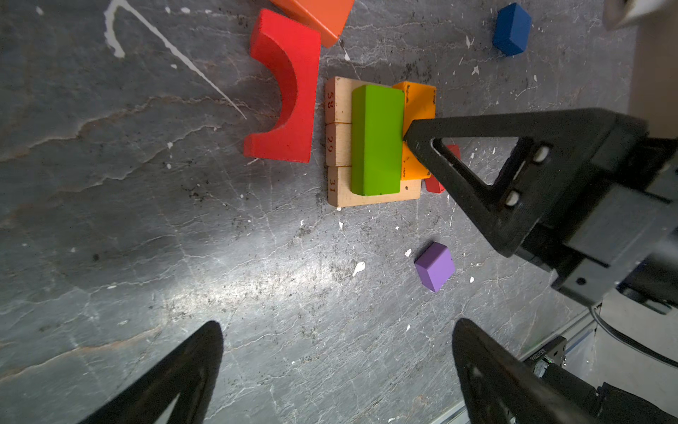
If the red arch and the purple cube @ <434, 266> traded places, would the red arch then be on the left or right of the purple cube @ <434, 266> in the photo?
right

Sweeping your eyes across the image from left to right, which do you reach first, the red arch or the blue cube @ <511, 29>?
the red arch

Suppose a depth sensor read the purple cube @ <434, 266> as exactly as far away as the red arch, and the reading for the red arch was accurate. Was the reading for the purple cube @ <434, 266> too low or too high?
too low

To tow the blue cube @ <511, 29> further from the centre of the photo, which side of it should the rope be tied to, right or left?
right

If they were exactly equal in size, which would fill less of the frame: the blue cube @ <511, 29> or the green bar?
the blue cube

Would a camera move just long enough to touch the green bar be too short to touch the purple cube @ <434, 266>?
yes

